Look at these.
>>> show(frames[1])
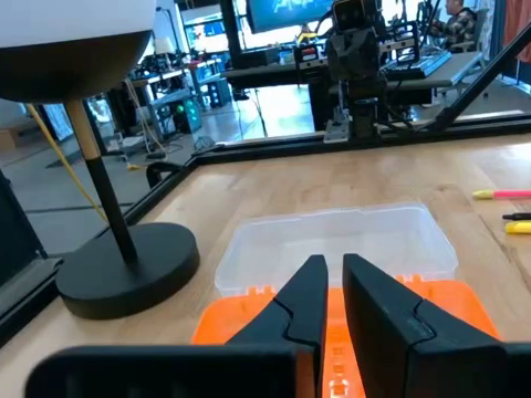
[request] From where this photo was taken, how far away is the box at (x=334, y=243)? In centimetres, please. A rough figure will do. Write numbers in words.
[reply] forty-one centimetres
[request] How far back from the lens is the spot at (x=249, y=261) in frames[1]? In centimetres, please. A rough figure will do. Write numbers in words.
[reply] forty-one centimetres
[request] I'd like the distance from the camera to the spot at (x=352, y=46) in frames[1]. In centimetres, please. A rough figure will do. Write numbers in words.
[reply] forty-eight centimetres
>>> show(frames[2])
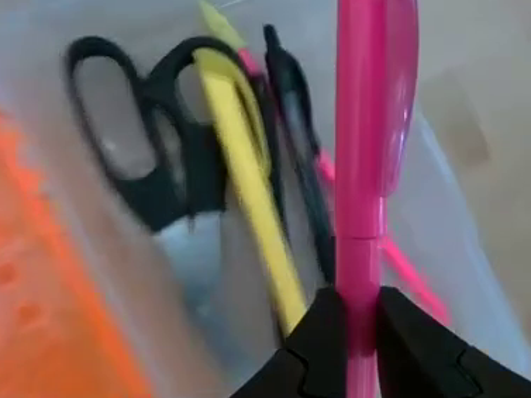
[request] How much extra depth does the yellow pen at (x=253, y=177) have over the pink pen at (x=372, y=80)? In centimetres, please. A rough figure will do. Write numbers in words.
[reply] eight centimetres
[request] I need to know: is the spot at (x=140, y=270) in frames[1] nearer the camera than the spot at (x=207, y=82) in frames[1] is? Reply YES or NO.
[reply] YES
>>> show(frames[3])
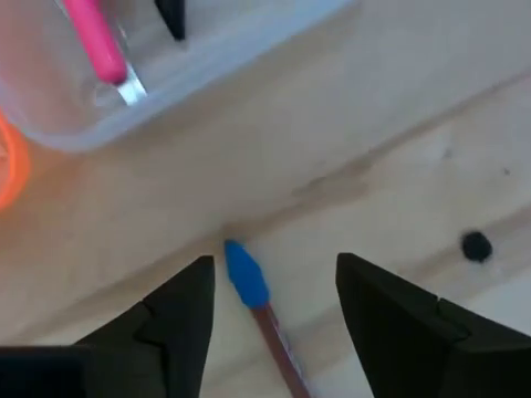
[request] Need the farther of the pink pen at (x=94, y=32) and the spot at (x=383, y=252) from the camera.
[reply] the spot at (x=383, y=252)
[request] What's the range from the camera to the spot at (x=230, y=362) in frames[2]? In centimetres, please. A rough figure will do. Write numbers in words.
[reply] seventeen centimetres
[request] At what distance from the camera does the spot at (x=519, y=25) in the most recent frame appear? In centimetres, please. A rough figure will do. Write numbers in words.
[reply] twelve centimetres
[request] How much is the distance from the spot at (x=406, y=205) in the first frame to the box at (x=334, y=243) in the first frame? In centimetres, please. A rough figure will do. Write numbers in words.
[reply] nine centimetres
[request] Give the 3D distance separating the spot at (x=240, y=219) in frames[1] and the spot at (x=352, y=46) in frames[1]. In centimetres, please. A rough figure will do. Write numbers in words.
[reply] twenty-nine centimetres
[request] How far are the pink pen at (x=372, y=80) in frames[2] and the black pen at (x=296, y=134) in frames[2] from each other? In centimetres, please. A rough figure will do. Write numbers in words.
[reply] eight centimetres
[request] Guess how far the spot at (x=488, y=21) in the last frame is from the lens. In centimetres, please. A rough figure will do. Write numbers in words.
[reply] twelve centimetres
